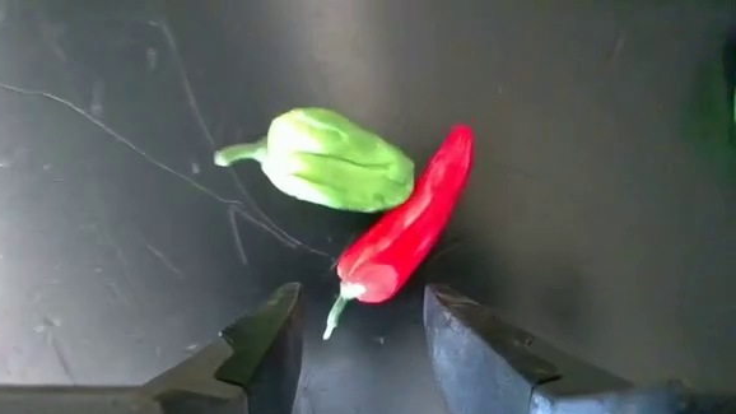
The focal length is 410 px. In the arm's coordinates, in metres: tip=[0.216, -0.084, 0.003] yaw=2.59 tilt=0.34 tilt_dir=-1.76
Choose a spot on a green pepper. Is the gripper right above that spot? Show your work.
Green pepper: pixel (334, 158)
Spot straight below the gripper: (369, 304)
Gap right in the picture ≈ -0.008 m
Gap up in the picture ≈ 0.037 m
Picture right, in the arm's axes = (cos(yaw), sin(yaw)) = (cos(2.59), sin(2.59)) = (-0.852, 0.524)
Picture up, in the arm's axes = (-sin(yaw), cos(yaw)) = (-0.524, -0.852)
Move = gap right · picture right + gap up · picture up = -0.008 · (-0.852, 0.524) + 0.037 · (-0.524, -0.852) = (-0.013, -0.036) m
New position = tip + move = (0.216, -0.084) + (-0.013, -0.036) = (0.203, -0.120) m
Length of the move = √((-0.013)² + (-0.036)²) = 0.038 m
Lined up (within 0.02 m)? 0.038 ≥ 0.02, so no
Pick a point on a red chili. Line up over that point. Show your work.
Red chili: pixel (411, 228)
Spot straight below the gripper: (369, 304)
Gap right in the picture ≈ 0.011 m
Gap up in the picture ≈ 0.021 m
Picture right, in the arm's axes = (cos(yaw), sin(yaw)) = (cos(2.59), sin(2.59)) = (-0.852, 0.524)
Picture up, in the arm's axes = (-sin(yaw), cos(yaw)) = (-0.524, -0.852)
Move = gap right · picture right + gap up · picture up = 0.011 · (-0.852, 0.524) + 0.021 · (-0.524, -0.852) = (-0.020, -0.012) m
New position = tip + move = (0.216, -0.084) + (-0.020, -0.012) = (0.196, -0.096) m
Length of the move = √((-0.020)² + (-0.012)²) = 0.023 m
Lined up already (within 0.02 m)? 0.023 ≥ 0.02, so no
